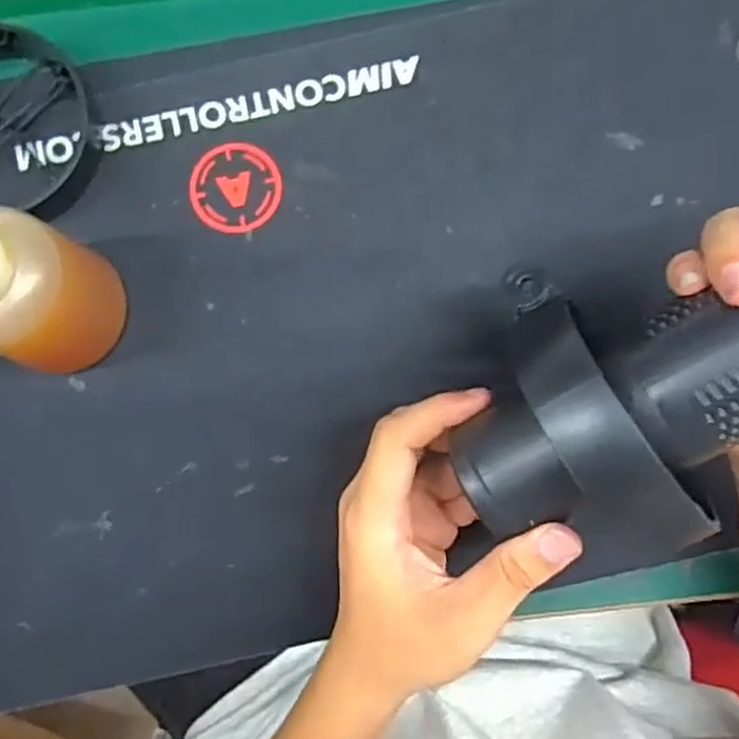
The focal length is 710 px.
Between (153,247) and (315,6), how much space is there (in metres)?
0.156

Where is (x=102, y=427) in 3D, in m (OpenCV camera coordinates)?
(-0.138, 0.030, 0.352)

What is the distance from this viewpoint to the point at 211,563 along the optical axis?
351mm

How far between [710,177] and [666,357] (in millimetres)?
185

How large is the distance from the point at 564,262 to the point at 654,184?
67mm

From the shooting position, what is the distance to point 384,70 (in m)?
0.376

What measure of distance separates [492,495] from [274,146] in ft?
0.708

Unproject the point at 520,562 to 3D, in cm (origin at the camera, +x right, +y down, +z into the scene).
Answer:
(5.5, 7.2, 26.8)

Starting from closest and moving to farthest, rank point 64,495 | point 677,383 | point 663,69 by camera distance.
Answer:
1. point 677,383
2. point 64,495
3. point 663,69

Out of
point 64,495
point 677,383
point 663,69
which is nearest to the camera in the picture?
point 677,383

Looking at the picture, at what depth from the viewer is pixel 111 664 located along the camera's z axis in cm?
35.6

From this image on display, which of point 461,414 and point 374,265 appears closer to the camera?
point 461,414

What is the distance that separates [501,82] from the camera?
0.382 m

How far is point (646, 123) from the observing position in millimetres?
386

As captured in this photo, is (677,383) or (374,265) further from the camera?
(374,265)

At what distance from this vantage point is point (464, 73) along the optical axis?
1.246 feet

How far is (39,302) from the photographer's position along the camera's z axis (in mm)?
270

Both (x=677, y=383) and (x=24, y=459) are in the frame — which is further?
(x=24, y=459)

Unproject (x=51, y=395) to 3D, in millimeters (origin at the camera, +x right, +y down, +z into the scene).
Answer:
(-165, 13, 351)

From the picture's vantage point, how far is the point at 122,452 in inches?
13.86

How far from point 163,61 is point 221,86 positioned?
3.3cm

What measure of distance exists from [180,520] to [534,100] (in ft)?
0.937

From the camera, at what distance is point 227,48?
370mm
